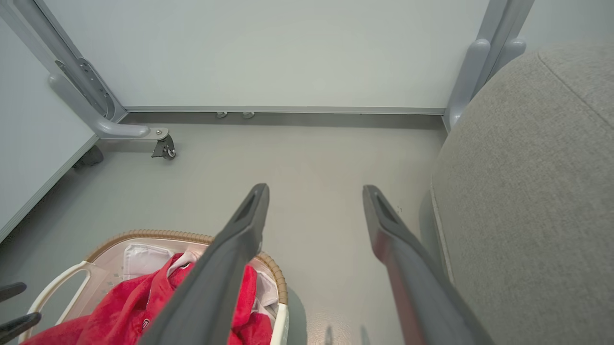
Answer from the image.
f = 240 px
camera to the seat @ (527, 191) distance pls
Approximately 17.9 centimetres.
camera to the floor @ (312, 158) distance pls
Approximately 59.7 centimetres.
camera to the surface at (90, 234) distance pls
Approximately 52.0 centimetres.
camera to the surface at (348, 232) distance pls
Approximately 45.8 centimetres.
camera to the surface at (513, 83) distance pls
Approximately 22.7 centimetres.
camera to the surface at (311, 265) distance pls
Approximately 42.4 centimetres.
